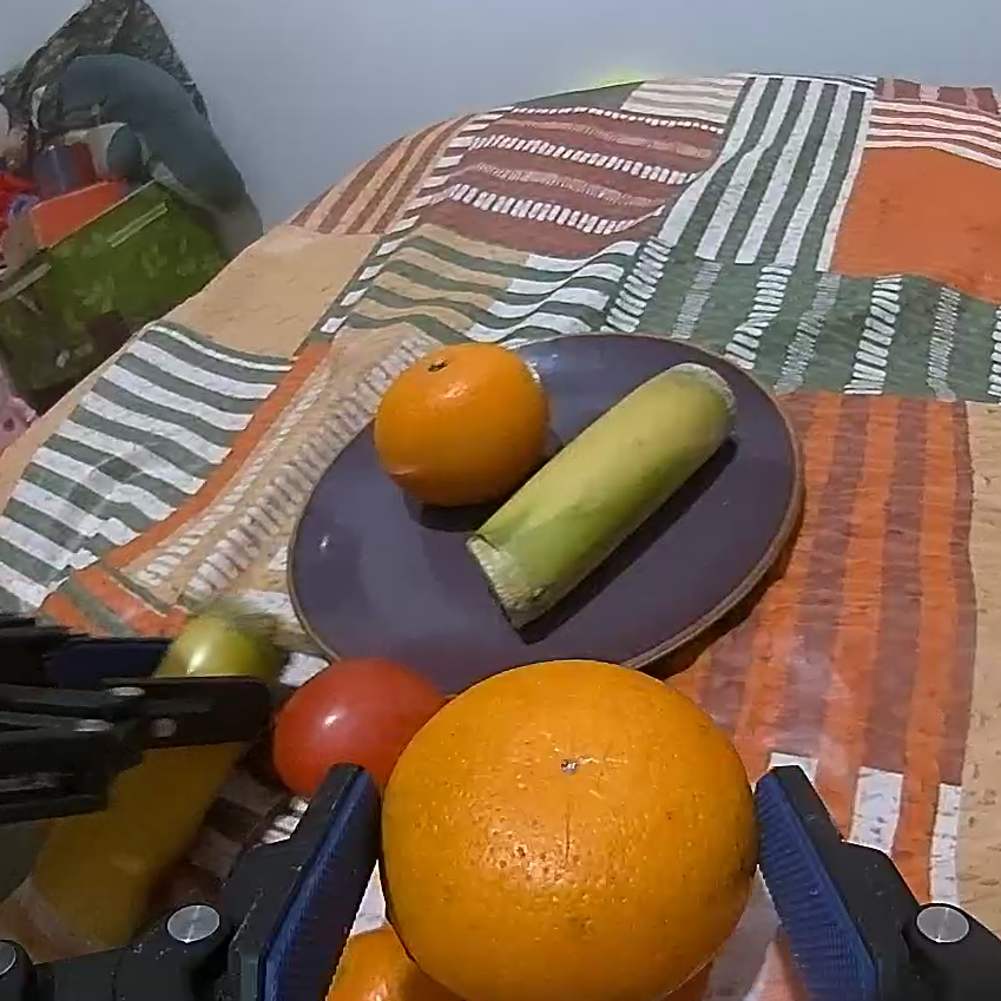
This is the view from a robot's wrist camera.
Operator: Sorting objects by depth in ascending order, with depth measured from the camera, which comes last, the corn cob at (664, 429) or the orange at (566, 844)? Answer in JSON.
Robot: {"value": "the corn cob"}
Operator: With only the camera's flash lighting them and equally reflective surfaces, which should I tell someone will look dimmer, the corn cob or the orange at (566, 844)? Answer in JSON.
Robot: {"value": "the corn cob"}
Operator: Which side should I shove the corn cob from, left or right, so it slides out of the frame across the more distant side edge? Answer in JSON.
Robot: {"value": "right"}
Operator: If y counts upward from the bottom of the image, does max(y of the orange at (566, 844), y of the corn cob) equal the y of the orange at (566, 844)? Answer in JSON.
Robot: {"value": "no"}
